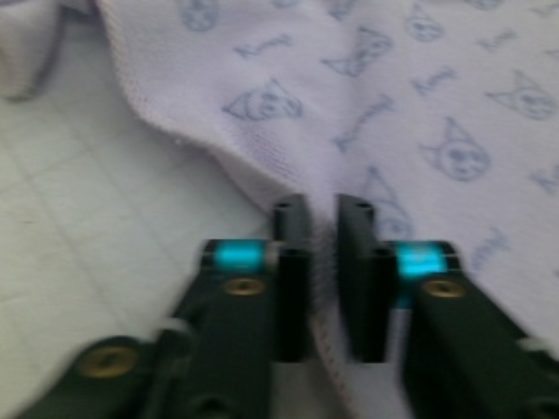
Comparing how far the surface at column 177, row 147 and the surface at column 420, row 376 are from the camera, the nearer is the surface at column 420, row 376.
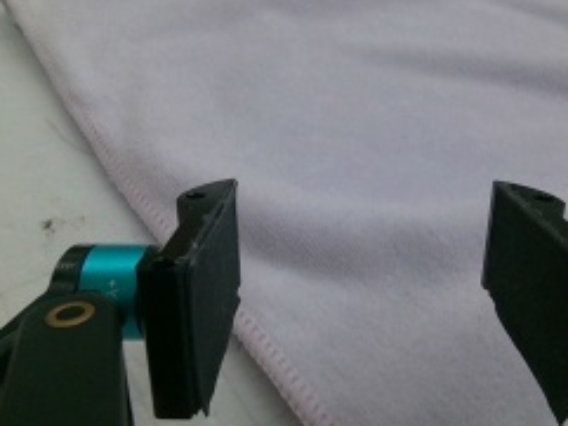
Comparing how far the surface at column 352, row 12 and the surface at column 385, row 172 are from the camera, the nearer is the surface at column 385, row 172.
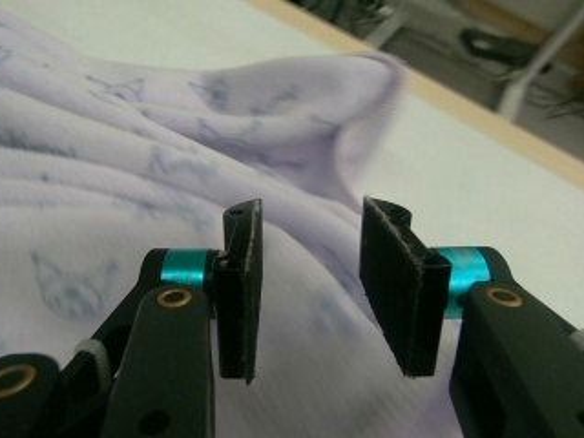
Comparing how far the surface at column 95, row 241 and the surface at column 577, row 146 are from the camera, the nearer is the surface at column 95, row 241.
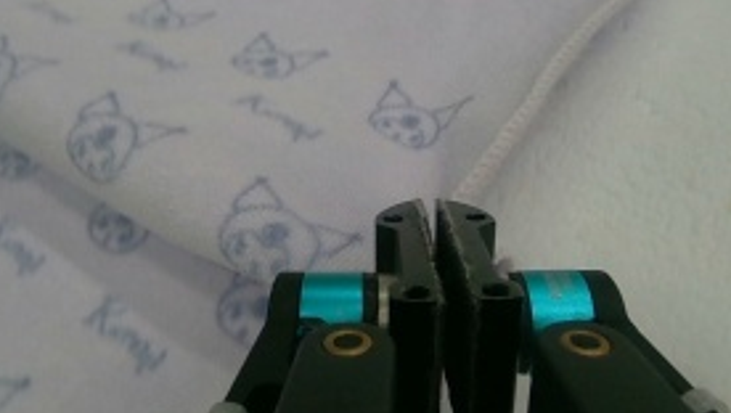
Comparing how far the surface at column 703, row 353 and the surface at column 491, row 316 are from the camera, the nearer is the surface at column 491, row 316.
